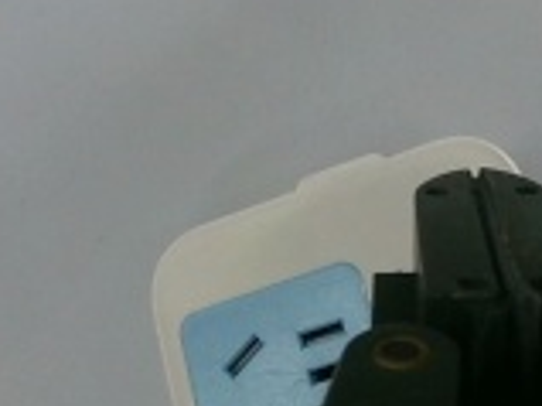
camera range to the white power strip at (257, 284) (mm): 134
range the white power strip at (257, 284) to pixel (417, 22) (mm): 72
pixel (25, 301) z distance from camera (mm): 188
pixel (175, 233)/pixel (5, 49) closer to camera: pixel (175, 233)
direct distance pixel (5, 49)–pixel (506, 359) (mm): 167
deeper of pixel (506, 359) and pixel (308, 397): pixel (308, 397)
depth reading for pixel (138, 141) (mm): 185
